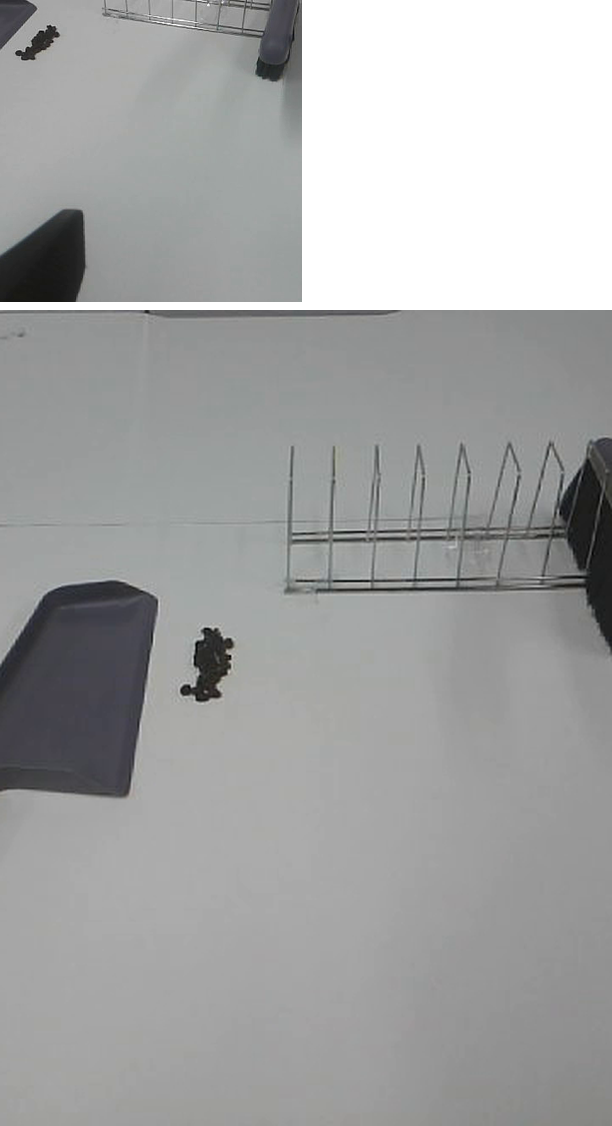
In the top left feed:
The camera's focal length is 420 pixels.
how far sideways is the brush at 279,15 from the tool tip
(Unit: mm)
Best guess: 100 mm right.
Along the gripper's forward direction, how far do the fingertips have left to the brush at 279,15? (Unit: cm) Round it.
About 42 cm along the axis.
